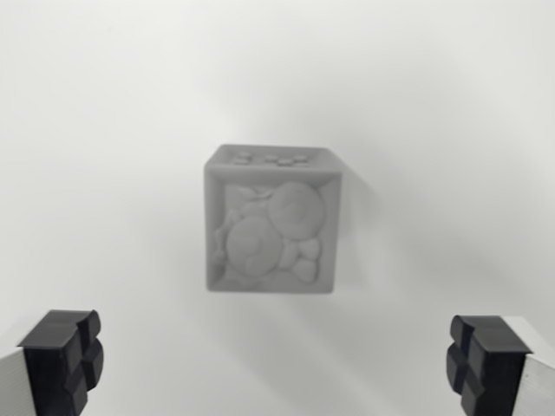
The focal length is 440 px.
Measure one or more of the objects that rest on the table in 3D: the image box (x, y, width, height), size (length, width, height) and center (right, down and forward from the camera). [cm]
gray cube block: [205, 145, 137, 148]; [5.5, 5.4, 5.2]; [-0.2, 0.2, 20.1] cm

